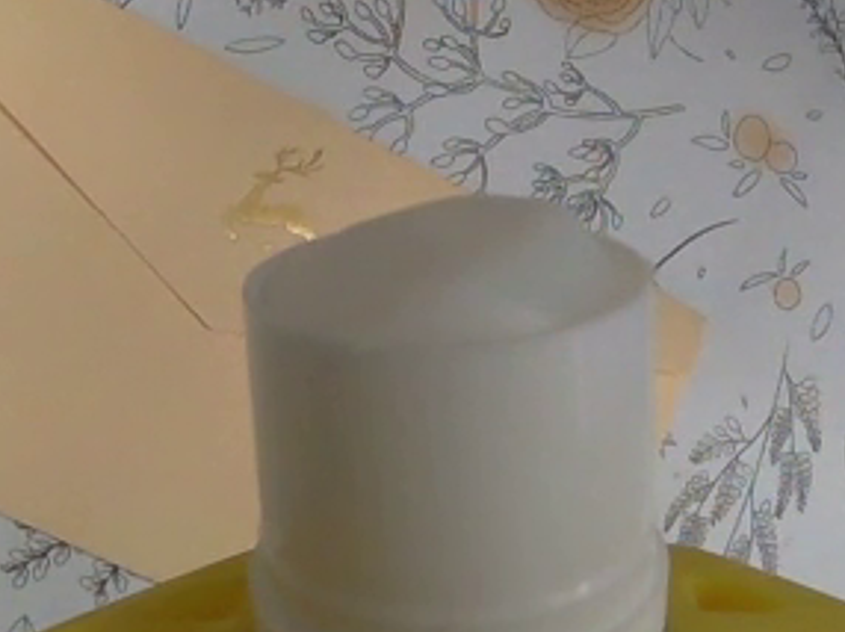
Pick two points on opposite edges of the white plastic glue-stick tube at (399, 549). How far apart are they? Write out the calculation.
Actual span ~ 2.3 cm
Edges: (257, 552), (662, 544)
Span in the image = sqrt((662 - 257)**2 + (552 - 544)**2) = 405 px
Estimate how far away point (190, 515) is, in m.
0.25
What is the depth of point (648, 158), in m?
0.30
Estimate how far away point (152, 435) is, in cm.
24.7
